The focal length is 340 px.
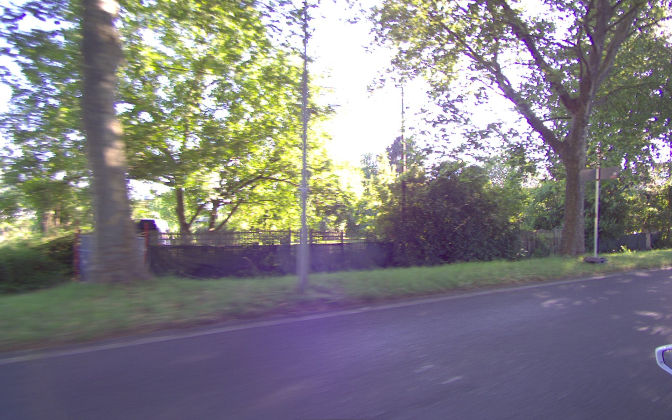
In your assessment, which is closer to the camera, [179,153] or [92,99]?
[92,99]

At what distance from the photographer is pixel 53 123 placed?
11.6 metres

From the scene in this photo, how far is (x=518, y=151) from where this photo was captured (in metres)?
15.7

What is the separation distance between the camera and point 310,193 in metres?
14.8

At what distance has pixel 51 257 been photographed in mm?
14506

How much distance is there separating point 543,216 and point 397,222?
2041 cm

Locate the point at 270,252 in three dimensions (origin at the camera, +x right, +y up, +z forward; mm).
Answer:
(-2677, -1507, 13470)

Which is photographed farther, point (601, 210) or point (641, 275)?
point (601, 210)

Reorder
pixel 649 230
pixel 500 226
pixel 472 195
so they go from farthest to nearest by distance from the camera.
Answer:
pixel 649 230 → pixel 500 226 → pixel 472 195

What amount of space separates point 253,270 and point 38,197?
982 cm

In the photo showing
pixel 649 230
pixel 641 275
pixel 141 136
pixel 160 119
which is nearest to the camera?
pixel 641 275

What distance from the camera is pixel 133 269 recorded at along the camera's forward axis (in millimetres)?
6099

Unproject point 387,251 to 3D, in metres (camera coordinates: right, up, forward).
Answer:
(2.43, -1.84, 17.08)

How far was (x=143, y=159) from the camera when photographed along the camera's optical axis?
38.7 ft

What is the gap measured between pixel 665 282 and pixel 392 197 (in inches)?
466

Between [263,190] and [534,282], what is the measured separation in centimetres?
1284

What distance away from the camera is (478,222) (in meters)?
17.8

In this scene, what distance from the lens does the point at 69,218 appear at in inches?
665

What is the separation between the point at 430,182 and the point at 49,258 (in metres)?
16.1

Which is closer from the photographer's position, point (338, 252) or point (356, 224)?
point (356, 224)

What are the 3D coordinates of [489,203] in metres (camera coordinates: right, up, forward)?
(7.50, 0.44, 17.09)

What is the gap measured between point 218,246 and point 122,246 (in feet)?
24.7

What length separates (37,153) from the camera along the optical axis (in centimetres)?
1196
